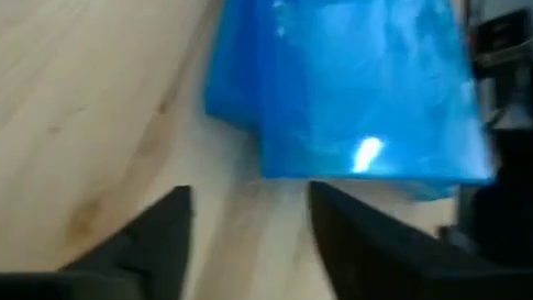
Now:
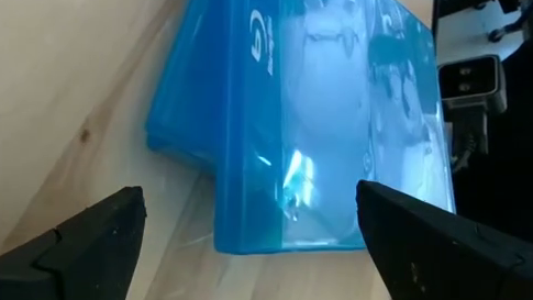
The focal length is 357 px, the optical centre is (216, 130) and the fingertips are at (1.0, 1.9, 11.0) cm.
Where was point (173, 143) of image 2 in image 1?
[226, 105]
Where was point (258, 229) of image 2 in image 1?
[295, 160]
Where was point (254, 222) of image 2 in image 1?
[291, 157]
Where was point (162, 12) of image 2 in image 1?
[205, 15]
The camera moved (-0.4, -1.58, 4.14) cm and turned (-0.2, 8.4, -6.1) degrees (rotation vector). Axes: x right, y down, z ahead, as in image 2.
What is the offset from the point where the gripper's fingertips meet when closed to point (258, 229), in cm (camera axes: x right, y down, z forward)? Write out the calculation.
Same point in image 1: (295, 160)
Lens distortion: small
Without the rotation = (295, 160) rotated by (0.2, -8.4, 6.1) degrees = (238, 163)
Parallax in y = 163 − 229 = -66 px
Pixels from centre = 163 − 130 = 33 px
Depth = (focal length × move down − pixels from centre × move ahead) / parallax = (357 × (-1.58) − 33 × 4.14) / (-66) = (-564.06 − 136.62) / (-66) = -700.68 / (-66) = 10.6 cm
Right of the camera = (x − centre x) × depth / focal length = (258 − 216) × 10.6 / 357 = 1.2 cm
Down from the camera = (y − centre y) × depth / focal length = (229 − 130) × 10.6 / 357 = 2.9 cm
Offset = (right, down, depth) − fingertips = (1.2, 2.9, 10.6) − (1.0, 1.9, 11.0) = (0.2, 1.0, -0.4) cm
Is that point where the fingertips would close? yes
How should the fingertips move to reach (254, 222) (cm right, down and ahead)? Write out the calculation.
Same point in image 1: (291, 157)
Lens distortion: small
Without the rotation = (291, 157) rotated by (0.2, -8.4, 6.1) degrees = (235, 160)
Parallax in y = 160 − 222 = -62 px
Pixels from centre = 160 − 130 = 30 px
Depth = (focal length × move down − pixels from centre × move ahead) / parallax = (357 × (-1.58) − 30 × 4.14) / (-62) = (-564.06 − 124.2) / (-62) = -688.26 / (-62) = 11.1 cm
Right of the camera = (x − centre x) × depth / focal length = (254 − 216) × 11.1 / 357 = 1.2 cm
Down from the camera = (y − centre y) × depth / focal length = (222 − 130) × 11.1 / 357 = 2.9 cm
Offset = (right, down, depth) − fingertips = (1.2, 2.9, 11.1) − (1.0, 1.9, 11.0) = (0.2, 1.0, 0.1) cm
Is that point where the fingertips would close? yes
